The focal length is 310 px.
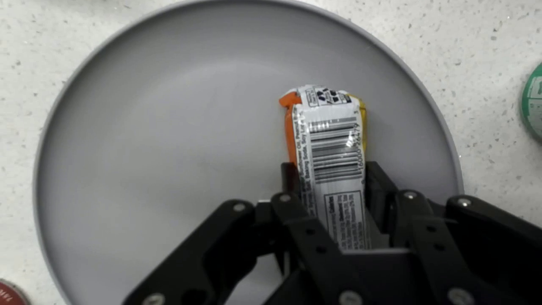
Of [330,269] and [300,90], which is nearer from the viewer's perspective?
[330,269]

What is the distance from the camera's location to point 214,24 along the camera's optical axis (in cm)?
17.9

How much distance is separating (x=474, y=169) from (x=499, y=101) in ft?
0.142

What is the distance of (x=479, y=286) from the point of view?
0.071m

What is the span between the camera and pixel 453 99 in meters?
0.188

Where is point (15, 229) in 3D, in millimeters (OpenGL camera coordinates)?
(-183, -57, -219)

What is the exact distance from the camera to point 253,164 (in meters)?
0.198

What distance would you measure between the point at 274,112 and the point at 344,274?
0.128 meters

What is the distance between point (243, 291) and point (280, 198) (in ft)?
0.390

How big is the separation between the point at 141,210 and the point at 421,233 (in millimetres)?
176

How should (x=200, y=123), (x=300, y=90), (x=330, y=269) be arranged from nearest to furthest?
(x=330, y=269)
(x=300, y=90)
(x=200, y=123)

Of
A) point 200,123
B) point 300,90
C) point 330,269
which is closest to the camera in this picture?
point 330,269

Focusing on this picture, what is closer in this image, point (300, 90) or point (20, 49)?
point (300, 90)

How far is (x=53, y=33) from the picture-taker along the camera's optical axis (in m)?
0.194

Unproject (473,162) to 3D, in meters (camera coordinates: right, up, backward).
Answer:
(0.125, -0.008, -0.194)

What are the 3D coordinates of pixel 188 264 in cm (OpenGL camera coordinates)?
(-2.5, -3.4, -8.9)

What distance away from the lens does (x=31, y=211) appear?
216 mm

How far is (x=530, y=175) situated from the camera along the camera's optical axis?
0.193m

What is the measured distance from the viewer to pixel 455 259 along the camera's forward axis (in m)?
0.082

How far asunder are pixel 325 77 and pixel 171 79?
0.309ft

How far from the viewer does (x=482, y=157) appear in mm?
193

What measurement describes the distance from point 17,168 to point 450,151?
278 millimetres

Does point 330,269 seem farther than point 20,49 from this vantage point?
No
